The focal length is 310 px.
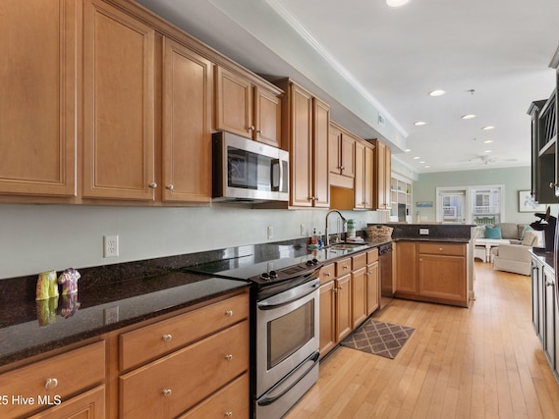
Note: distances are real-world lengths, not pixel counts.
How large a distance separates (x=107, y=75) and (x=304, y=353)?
2.06 meters

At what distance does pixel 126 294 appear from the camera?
1.46 m

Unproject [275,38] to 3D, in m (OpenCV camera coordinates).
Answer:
(-0.03, -1.22, 2.17)

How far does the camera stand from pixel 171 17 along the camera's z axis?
5.91 ft

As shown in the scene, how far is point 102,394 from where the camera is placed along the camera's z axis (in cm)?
109

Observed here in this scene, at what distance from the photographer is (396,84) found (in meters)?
3.43

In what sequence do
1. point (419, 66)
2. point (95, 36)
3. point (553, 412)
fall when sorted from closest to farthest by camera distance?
point (95, 36)
point (553, 412)
point (419, 66)

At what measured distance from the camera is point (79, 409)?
1.02 metres

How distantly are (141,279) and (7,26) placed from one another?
50.6 inches

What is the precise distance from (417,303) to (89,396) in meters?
4.30

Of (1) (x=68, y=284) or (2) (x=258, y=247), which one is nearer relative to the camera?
(1) (x=68, y=284)

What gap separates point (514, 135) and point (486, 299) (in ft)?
10.4

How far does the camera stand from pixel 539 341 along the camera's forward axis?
297cm

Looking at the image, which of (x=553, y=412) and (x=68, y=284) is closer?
(x=68, y=284)

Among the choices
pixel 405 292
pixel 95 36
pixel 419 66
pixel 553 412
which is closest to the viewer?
pixel 95 36

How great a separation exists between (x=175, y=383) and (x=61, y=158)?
106 cm

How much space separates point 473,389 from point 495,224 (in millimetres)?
8261

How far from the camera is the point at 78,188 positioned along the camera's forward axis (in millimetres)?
1331

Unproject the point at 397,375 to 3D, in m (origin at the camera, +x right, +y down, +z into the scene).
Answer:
(0.96, 1.35, 2.46)

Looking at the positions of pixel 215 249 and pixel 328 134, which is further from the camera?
pixel 328 134

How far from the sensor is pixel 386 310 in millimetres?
4059

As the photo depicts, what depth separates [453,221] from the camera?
32.5ft

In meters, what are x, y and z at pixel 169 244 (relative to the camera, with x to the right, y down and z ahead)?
(-0.73, 0.23, 2.05)
